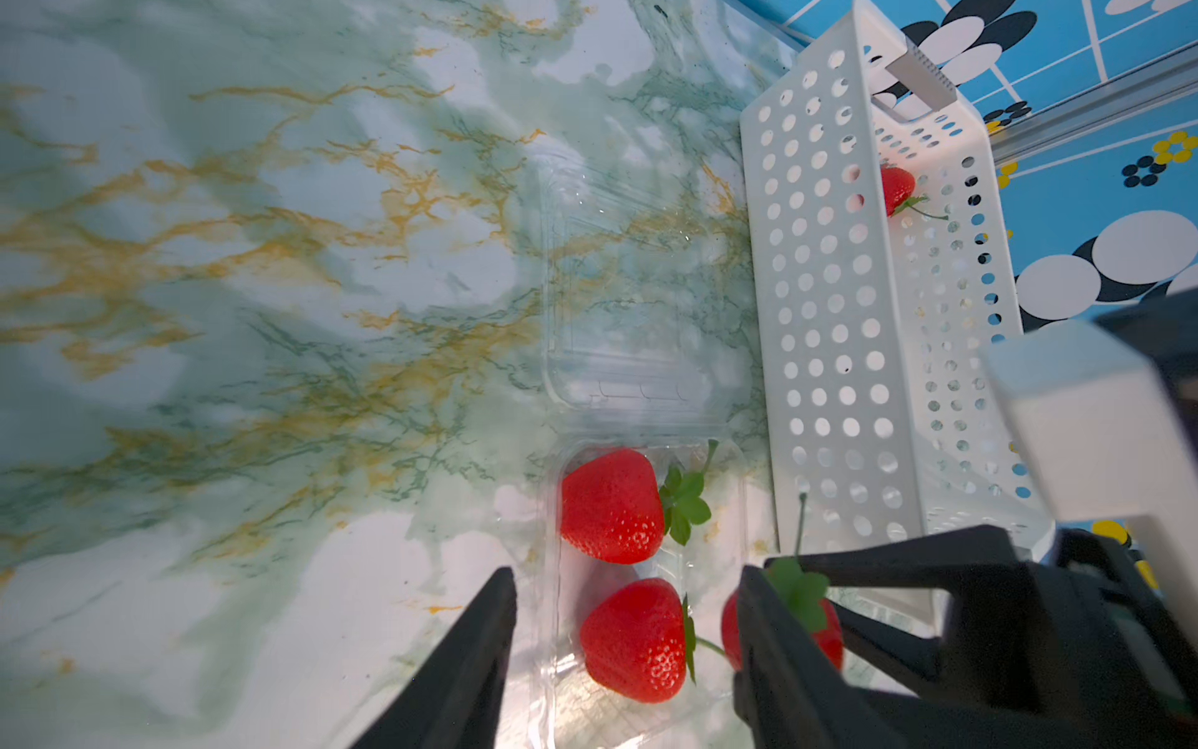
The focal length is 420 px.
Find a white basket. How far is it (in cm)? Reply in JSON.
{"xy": [883, 298], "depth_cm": 19.8}
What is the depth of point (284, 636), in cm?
12.2
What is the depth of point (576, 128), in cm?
20.3
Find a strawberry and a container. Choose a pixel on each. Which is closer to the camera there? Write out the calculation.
Strawberry: pixel (638, 633), depth ~ 16.0 cm
Container: pixel (638, 394), depth ~ 20.5 cm
Comparison: 16.0 < 20.5
Closer to the camera: strawberry
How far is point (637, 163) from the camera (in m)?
0.22
